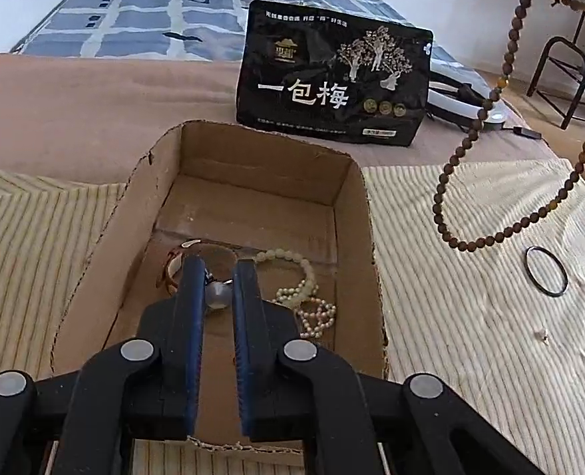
Operator: what is distance of pixel (498, 46) to the camera
Answer in centimeters.
Robot: around 187.4 centimetres
Operator: Is pixel (554, 108) farther from the camera than pixel (447, 287), or is it the other way around?
Robot: pixel (554, 108)
Operator: Report the depth value at pixel (48, 122). Answer in centimeters.
Robot: around 39.2 centimetres
Operator: Give me the range from the camera to pixel (148, 40). Answer in centimeters.
Robot: around 61.8 centimetres
Operator: Measure how far pixel (498, 46) and pixel (508, 211) are from each other. Answer in centimeters.
Robot: around 192.4 centimetres
Operator: Give me the depth of pixel (508, 211). Answer in centimeters.
Robot: around 46.1 centimetres
Operator: camera to pixel (85, 52) distance pls
Answer in centimeters.
Robot: around 56.4 centimetres
